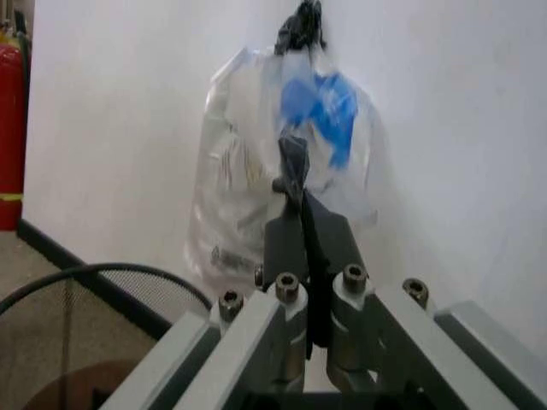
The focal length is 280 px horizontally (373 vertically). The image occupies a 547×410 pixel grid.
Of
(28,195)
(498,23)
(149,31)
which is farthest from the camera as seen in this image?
(28,195)

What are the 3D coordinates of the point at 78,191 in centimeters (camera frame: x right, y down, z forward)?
(-53.0, -3.2, 75.3)

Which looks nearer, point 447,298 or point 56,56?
point 447,298

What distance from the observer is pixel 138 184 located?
67.7 centimetres

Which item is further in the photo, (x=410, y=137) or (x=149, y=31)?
(x=149, y=31)

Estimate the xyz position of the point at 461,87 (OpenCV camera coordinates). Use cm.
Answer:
(30.7, -14.5, 44.1)

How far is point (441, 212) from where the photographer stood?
0.46 m

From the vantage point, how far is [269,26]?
53.8cm

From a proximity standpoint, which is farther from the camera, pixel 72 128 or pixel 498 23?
pixel 72 128

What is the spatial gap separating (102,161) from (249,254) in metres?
0.47

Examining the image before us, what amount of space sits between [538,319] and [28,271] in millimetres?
1134

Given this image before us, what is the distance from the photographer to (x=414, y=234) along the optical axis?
478 mm

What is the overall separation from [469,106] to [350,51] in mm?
204

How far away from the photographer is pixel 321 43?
1.635ft

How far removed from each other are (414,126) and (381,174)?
0.08 m

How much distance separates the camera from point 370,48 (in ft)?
1.58

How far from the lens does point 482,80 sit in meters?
0.43

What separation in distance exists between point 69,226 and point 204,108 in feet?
1.65

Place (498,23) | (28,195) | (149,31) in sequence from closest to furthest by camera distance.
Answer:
(498,23) → (149,31) → (28,195)

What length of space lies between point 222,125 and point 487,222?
480 millimetres

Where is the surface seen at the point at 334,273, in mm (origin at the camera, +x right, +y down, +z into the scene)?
(21, 17, 93)

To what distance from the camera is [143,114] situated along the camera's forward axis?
0.66 meters

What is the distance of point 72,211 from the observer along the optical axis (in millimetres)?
766
